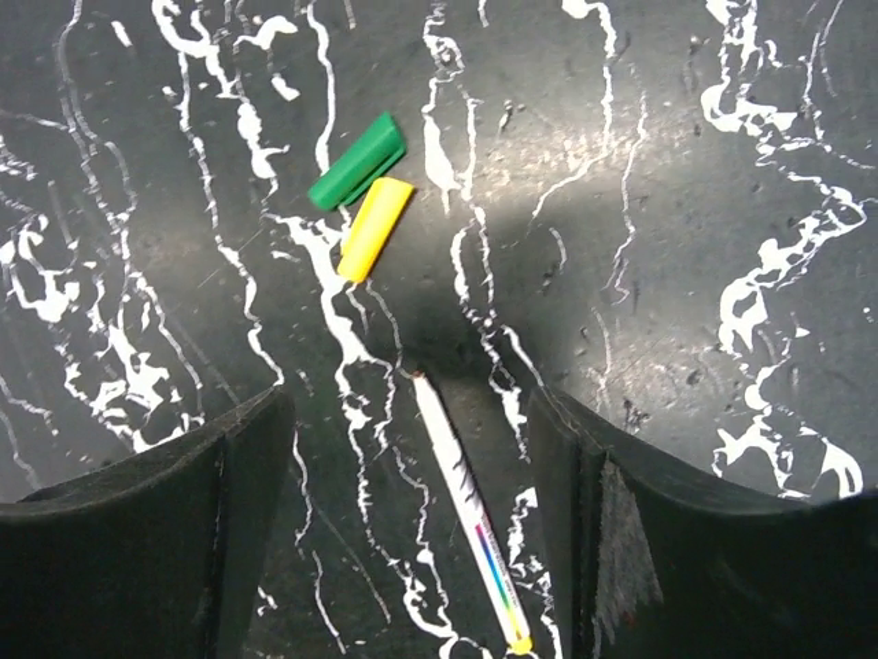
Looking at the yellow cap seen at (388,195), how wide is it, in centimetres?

I'd say 1.4 centimetres.

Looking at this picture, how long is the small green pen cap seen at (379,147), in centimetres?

Around 4.1 centimetres long.

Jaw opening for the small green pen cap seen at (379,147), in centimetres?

Roughly 1.4 centimetres.

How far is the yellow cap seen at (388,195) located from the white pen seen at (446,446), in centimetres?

Best guess: 10.2 centimetres.

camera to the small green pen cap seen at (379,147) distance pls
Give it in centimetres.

Maybe 19.3 centimetres.

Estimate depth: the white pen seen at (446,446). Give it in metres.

I'd say 0.222 metres.

